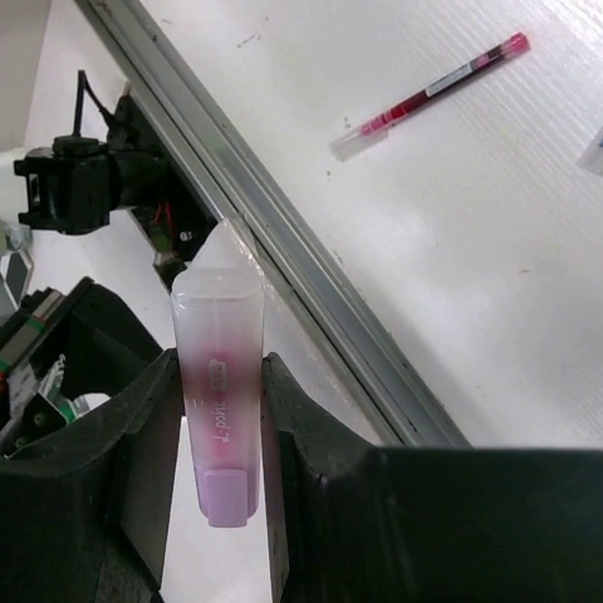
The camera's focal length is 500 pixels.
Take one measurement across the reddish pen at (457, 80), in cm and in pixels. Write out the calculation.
True span ≈ 14.3 cm
Endpoints: (333, 154), (527, 40)
Apparent span = √((527 - 333)² + (154 - 40)²) = 225 px
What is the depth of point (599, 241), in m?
0.27
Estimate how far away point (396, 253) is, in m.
0.36
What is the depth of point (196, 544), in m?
0.67
